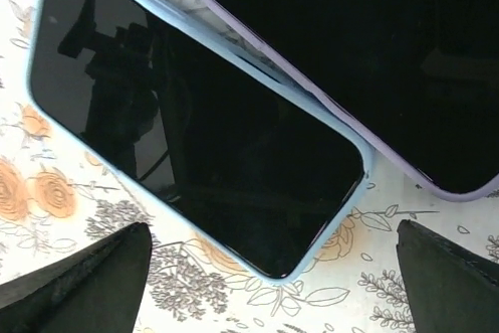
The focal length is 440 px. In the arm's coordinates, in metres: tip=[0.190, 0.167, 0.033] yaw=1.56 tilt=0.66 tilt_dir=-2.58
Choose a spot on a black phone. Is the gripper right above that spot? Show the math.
Black phone: pixel (204, 136)
Where the gripper would land: (290, 214)
Error right in the image: about -0.034 m
Error up in the image: about 0.028 m
Image right, in the arm's axes = (cos(yaw), sin(yaw)) = (cos(1.56), sin(1.56)) = (0.011, 1.000)
Image up, in the arm's axes = (-sin(yaw), cos(yaw)) = (-1.000, 0.011)
Move = error right * image right + error up * image up = -0.034 * (0.011, 1.000) + 0.028 * (-1.000, 0.011) = (-0.028, -0.034) m
Goal = tip + move = (0.190, 0.167) + (-0.028, -0.034) = (0.162, 0.133) m
Distance to move = sqrt((-0.028)^2 + (-0.034)^2) = 0.044 m
Lined up (within 0.02 m)? 0.044 >= 0.02, so no
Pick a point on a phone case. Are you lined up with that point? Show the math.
Phone case: pixel (269, 77)
Where the gripper would land: (290, 214)
Error right in the image: about -0.007 m
Error up in the image: about 0.050 m
Image right, in the arm's axes = (cos(yaw), sin(yaw)) = (cos(1.56), sin(1.56)) = (0.011, 1.000)
Image up, in the arm's axes = (-sin(yaw), cos(yaw)) = (-1.000, 0.011)
Move = error right * image right + error up * image up = -0.007 * (0.011, 1.000) + 0.050 * (-1.000, 0.011) = (-0.050, -0.006) m
Goal = tip + move = (0.190, 0.167) + (-0.050, -0.006) = (0.140, 0.161) m
Distance to move = sqrt((-0.050)^2 + (-0.006)^2) = 0.050 m
Lined up (within 0.02 m)? 0.050 >= 0.02, so no
